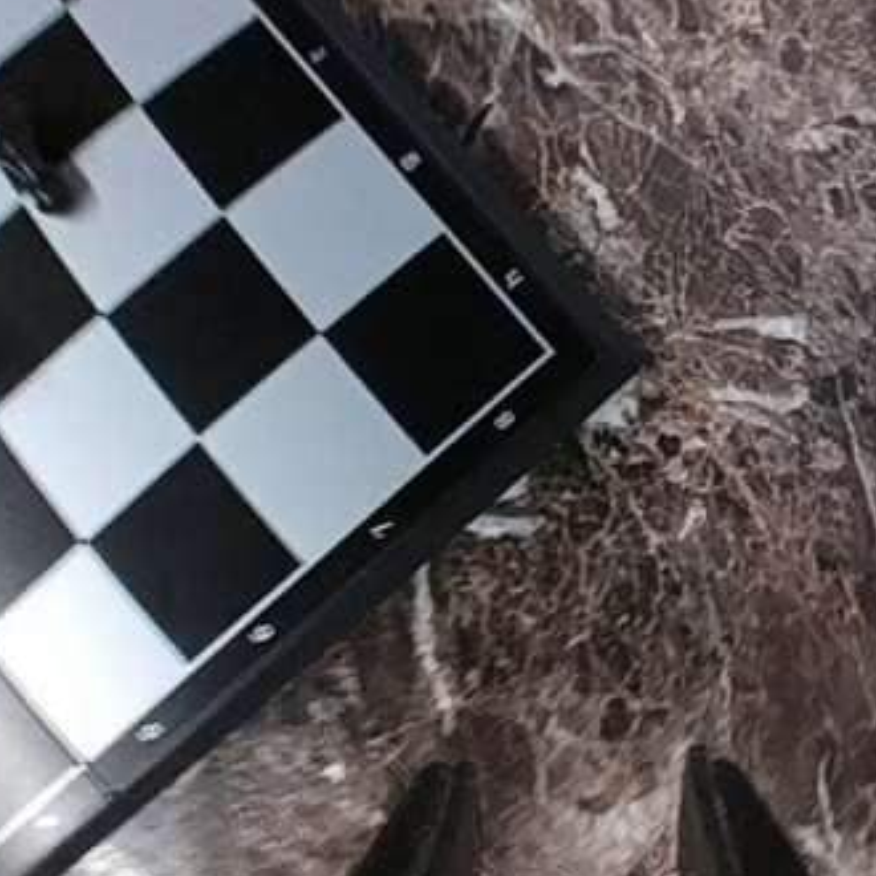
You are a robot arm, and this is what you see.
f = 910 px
For a straight-on approach to the chessboard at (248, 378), shift the end effector 6.4 cm to the left and 0.8 cm up.
The forward offset of the chessboard from the gripper's fingertips along the gripper's pointing direction is 8.5 cm.
